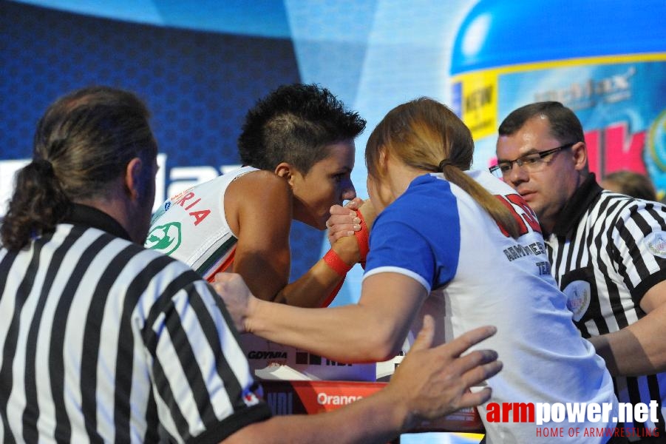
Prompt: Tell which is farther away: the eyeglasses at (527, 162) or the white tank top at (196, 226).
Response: the eyeglasses

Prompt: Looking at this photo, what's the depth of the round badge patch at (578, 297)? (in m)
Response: approx. 1.817 metres

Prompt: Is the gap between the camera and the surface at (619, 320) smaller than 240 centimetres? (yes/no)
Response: yes

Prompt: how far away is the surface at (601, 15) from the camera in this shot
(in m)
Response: approx. 2.639 metres

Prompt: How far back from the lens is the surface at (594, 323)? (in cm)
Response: approx. 179.5 centimetres

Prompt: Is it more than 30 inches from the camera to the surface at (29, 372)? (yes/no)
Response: yes

